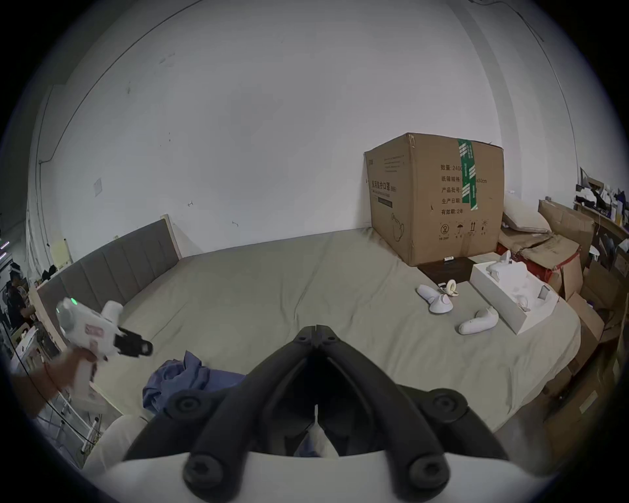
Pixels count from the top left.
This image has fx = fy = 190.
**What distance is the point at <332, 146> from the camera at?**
Around 104.9 centimetres.

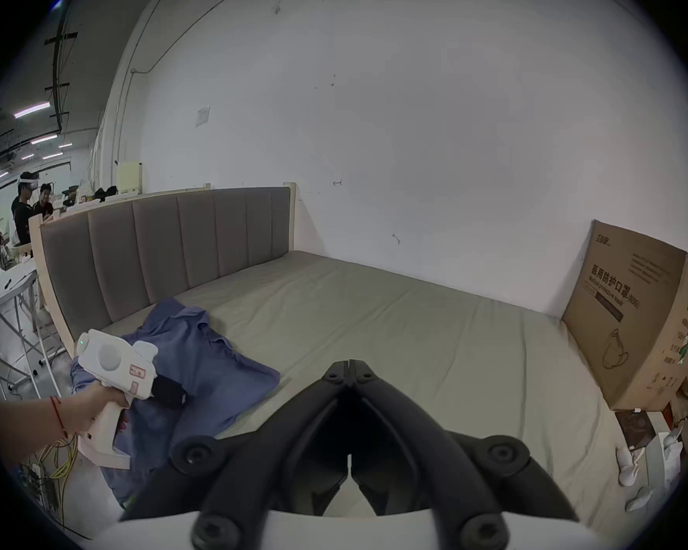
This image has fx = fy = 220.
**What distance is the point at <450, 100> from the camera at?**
Around 68.6 centimetres.

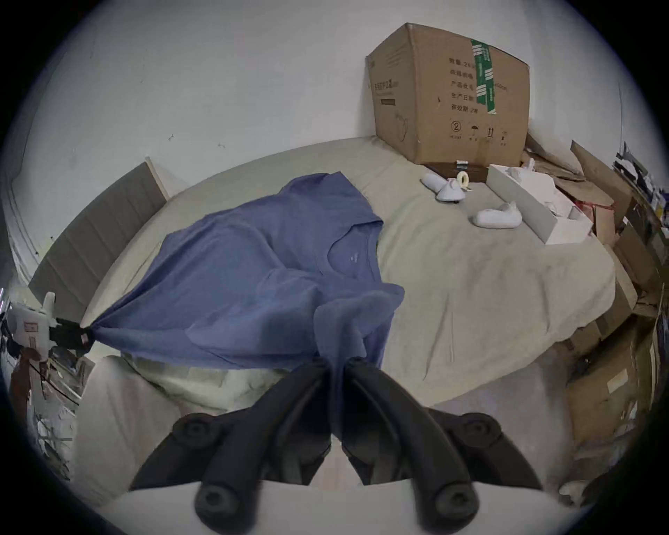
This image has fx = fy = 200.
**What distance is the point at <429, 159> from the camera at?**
Around 56.3 centimetres.

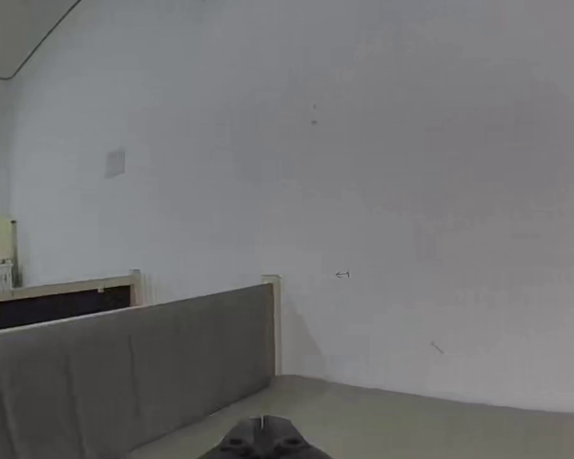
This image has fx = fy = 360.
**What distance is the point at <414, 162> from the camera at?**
Around 110.7 centimetres.

